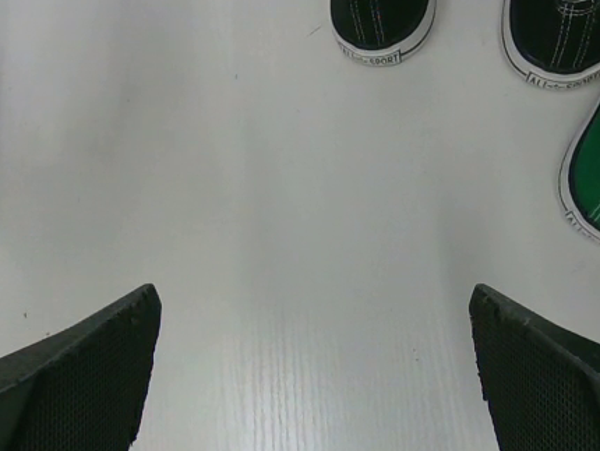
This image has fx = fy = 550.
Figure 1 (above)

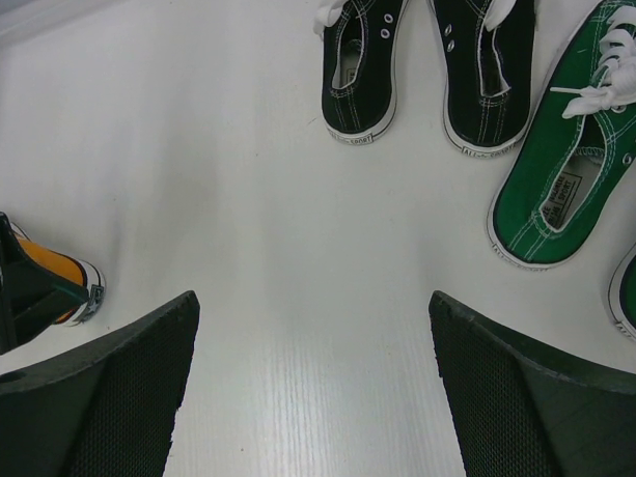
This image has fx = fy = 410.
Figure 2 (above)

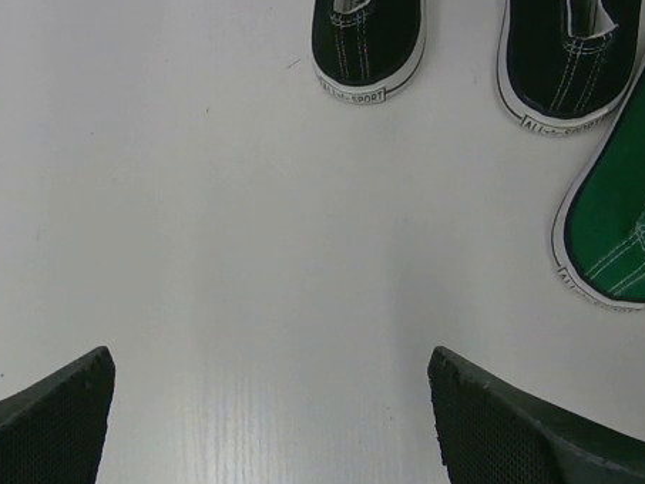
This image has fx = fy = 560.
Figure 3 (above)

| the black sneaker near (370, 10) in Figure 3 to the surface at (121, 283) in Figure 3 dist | 8.3 inches. |
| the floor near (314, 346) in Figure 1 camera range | 12.4 inches. |
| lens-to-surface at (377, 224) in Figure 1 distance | 12.6 inches. |
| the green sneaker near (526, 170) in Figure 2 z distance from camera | 10.7 inches. |
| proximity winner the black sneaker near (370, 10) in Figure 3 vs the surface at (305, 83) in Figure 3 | The black sneaker near (370, 10) in Figure 3. |
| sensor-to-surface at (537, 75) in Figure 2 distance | 13.0 inches. |
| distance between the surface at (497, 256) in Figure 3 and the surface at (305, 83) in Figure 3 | 6.2 inches. |
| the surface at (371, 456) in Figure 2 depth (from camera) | 11.4 inches. |
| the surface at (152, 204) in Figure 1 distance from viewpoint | 14.7 inches. |
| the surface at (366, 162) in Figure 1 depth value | 13.1 inches. |
